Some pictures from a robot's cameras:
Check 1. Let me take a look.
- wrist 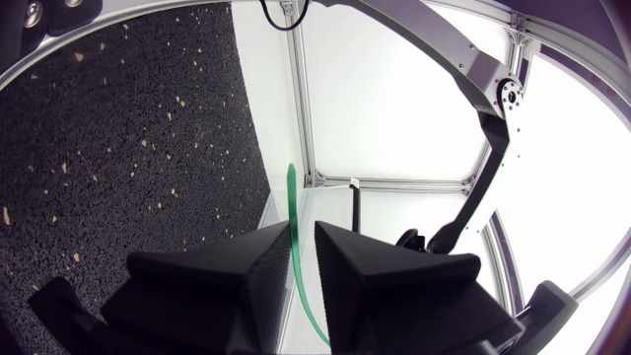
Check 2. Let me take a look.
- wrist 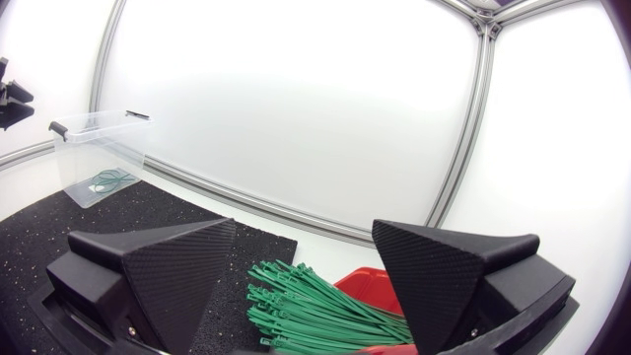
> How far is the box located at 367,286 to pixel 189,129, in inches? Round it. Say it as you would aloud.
Twenty-four inches
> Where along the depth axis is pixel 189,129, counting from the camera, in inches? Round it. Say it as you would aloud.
Twenty-four inches
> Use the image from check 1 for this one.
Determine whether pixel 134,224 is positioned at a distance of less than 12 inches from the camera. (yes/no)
Yes
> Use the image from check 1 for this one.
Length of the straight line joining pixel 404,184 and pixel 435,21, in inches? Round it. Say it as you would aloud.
Thirty-one inches
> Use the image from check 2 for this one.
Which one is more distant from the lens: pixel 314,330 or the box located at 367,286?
The box located at 367,286
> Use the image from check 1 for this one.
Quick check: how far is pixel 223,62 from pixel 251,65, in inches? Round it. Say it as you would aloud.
Five inches
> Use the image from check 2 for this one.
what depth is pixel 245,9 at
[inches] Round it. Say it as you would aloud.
Twenty inches
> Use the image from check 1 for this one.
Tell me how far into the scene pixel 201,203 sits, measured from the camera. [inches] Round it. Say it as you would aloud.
Nine inches
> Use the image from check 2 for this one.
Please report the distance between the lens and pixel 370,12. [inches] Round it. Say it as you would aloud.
Nineteen inches
